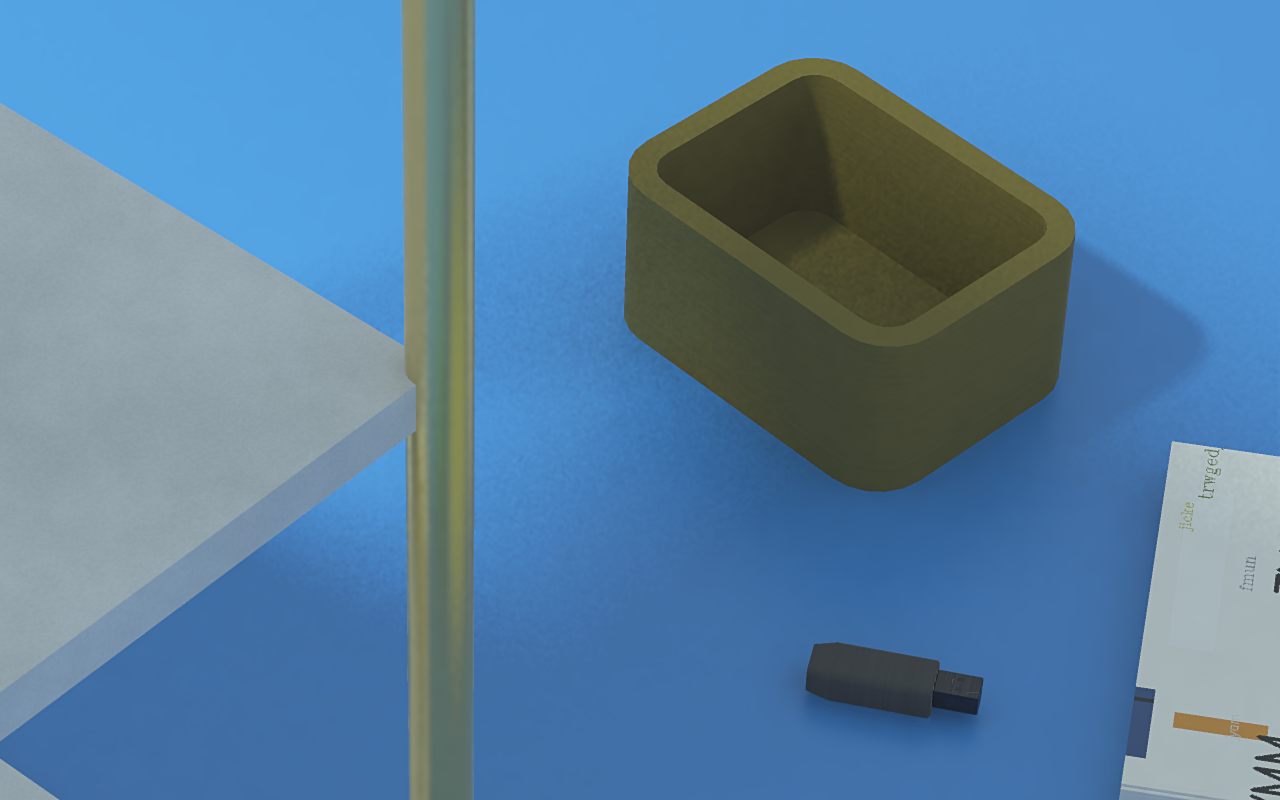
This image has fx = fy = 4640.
> How much is the width of the bin in feet? Digits only.
0.4
> Am I right that the plug is wider than 0.09 feet? Write 1 for yes and 0 for no.
0
> How far does the bin lie from the point of view of this shot in feet? Digits only.
4.4
> I want to know how far the plug is from the camera. Answer in feet. Digits only.
4.0
> Tell me the distance between the bin @ (x=864, y=244) and the plug @ (x=889, y=681). Answer in feet. Digits only.
0.6
